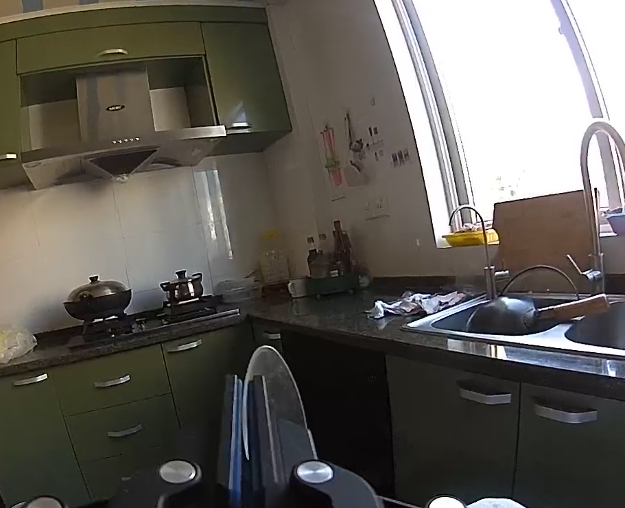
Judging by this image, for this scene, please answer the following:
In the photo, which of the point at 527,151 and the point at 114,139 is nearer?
the point at 527,151

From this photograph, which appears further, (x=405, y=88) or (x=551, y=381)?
(x=405, y=88)

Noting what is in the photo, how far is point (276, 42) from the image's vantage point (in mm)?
2143

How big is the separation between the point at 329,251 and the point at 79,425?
4.442 ft

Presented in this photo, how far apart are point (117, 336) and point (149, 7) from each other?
1637 millimetres

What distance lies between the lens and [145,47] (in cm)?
178.3

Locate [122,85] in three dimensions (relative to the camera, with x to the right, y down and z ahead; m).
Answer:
(-0.896, -0.850, 1.809)

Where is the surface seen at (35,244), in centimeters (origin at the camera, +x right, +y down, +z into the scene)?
(-139.8, -7.3, 182.0)

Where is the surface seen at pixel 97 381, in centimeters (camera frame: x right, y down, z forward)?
(-83.7, 50.0, 145.6)

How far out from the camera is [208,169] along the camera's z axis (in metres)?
2.330

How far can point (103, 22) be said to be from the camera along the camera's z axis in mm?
1676

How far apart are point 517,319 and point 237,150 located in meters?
1.850

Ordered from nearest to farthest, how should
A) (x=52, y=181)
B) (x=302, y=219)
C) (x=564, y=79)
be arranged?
1. (x=564, y=79)
2. (x=52, y=181)
3. (x=302, y=219)

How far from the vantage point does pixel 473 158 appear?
1514mm

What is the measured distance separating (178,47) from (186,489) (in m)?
2.194

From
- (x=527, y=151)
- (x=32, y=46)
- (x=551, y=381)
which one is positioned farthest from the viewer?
(x=32, y=46)

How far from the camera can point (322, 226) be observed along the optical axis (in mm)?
2123

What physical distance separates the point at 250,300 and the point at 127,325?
0.661 m

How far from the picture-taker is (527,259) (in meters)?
1.160

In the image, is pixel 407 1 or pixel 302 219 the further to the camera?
pixel 302 219

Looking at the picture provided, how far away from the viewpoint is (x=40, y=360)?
134.6 centimetres

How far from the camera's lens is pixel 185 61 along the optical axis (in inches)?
76.54

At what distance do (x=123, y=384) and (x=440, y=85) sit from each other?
1.741 m
